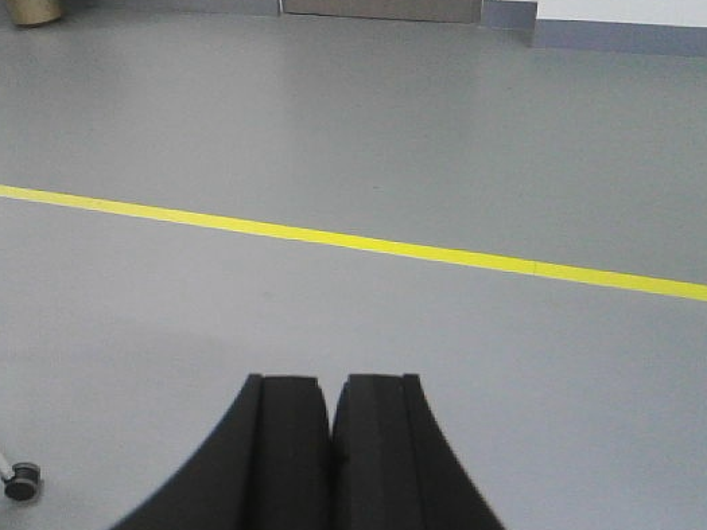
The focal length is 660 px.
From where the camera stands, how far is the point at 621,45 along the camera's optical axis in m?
2.564

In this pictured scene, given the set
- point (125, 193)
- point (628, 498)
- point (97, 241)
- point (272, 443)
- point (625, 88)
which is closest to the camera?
point (272, 443)

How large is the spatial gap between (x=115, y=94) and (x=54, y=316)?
1310 millimetres

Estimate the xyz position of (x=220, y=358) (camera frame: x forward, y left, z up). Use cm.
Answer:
(135.1, 27.1, -19.0)

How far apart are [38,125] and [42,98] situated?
258mm

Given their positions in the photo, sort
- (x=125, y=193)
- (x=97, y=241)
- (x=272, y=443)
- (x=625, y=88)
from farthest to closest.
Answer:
1. (x=625, y=88)
2. (x=125, y=193)
3. (x=97, y=241)
4. (x=272, y=443)

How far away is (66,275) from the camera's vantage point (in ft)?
5.231

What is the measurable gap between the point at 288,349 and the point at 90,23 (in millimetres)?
2609

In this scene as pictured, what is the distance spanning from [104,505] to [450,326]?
0.731 metres

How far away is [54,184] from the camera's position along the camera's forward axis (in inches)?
77.17

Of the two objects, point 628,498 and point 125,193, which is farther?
point 125,193

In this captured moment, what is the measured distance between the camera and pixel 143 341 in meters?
1.401

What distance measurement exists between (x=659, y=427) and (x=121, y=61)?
2.501 meters

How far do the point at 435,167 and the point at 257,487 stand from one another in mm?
1894

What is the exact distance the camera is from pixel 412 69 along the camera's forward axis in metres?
2.560

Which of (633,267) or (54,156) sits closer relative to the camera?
(633,267)

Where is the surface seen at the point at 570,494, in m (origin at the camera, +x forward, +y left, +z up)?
(1.078, -0.342, -0.363)

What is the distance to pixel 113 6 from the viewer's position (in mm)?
3497

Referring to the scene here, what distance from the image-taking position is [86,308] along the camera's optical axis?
4.895ft

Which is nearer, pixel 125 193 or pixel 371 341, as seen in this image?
pixel 371 341

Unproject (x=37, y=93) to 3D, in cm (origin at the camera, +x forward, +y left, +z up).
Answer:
(254.4, 122.1, 66.4)

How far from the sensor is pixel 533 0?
2.779 meters

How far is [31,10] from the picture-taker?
312.0 centimetres
